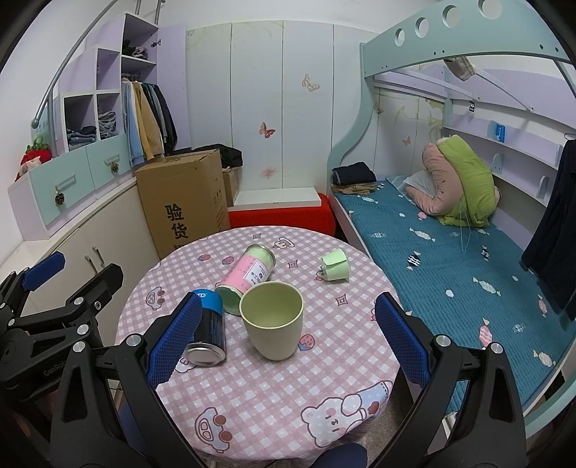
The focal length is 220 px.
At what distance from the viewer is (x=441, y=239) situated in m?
1.053

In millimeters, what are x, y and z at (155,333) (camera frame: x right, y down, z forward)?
(-55, 42, 73)

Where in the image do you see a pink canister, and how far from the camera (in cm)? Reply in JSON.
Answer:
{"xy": [248, 277], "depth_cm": 37.3}

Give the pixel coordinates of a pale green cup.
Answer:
[273,321]

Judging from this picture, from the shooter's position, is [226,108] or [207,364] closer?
[207,364]

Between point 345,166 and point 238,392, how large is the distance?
1806mm

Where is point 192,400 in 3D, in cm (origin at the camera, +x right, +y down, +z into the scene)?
(-13.7, 24.0, 22.3)

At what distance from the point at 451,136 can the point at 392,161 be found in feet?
2.112

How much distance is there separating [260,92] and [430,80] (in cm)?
129.3

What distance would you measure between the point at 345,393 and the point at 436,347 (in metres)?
0.250

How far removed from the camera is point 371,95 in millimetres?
1456

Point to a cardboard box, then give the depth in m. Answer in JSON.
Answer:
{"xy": [184, 205], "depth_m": 1.120}

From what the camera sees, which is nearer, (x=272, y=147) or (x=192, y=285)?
(x=192, y=285)

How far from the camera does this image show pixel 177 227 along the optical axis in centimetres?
119.2

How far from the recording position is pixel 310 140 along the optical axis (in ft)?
5.524

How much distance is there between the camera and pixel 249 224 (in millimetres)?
1572

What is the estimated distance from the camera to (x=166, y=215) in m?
1.146

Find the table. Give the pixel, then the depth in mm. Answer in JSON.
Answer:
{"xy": [259, 396], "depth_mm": 241}

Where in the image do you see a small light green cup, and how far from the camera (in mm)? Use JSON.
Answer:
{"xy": [337, 265], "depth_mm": 416}

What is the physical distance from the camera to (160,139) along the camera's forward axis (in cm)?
120.2

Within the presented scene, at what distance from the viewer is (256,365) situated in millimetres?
287

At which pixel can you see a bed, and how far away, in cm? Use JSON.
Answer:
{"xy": [450, 259], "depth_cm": 89.4}

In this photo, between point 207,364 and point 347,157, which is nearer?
point 207,364
